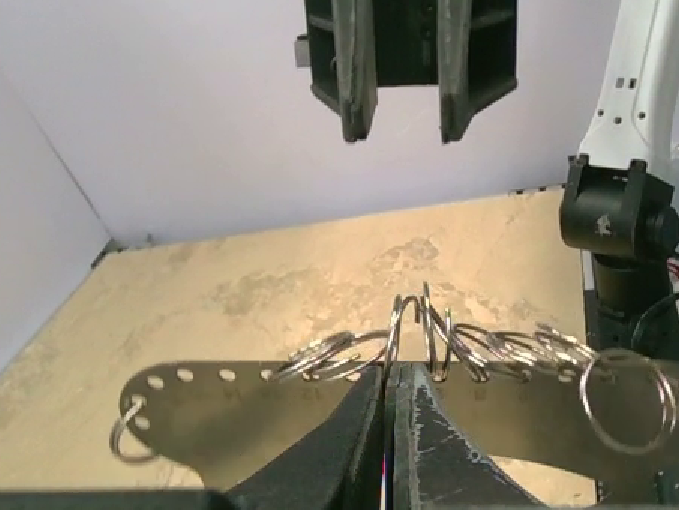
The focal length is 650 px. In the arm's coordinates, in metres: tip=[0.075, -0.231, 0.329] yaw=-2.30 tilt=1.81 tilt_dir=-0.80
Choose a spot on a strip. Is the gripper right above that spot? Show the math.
Strip: at (222, 407)
Going straight down, the gripper lands: below the image
Error right in the image ≈ -0.041 m
Error up in the image ≈ -0.003 m
Image right, in the arm's axes = (cos(yaw), sin(yaw)) = (cos(-2.30), sin(-2.30)) = (-0.666, -0.746)
Image up, in the arm's axes = (-sin(yaw), cos(yaw)) = (0.746, -0.666)
Move = error right × image right + error up × image up = -0.041 × (-0.666, -0.746) + (-0.003) × (0.746, -0.666) = (0.025, 0.033) m
New position = tip + move = (0.075, -0.231) + (0.025, 0.033) = (0.100, -0.198) m
Length of the move = √(0.025² + 0.033²) = 0.041 m
Lined up (within 0.02 m)? 0.041 ≥ 0.02, so no
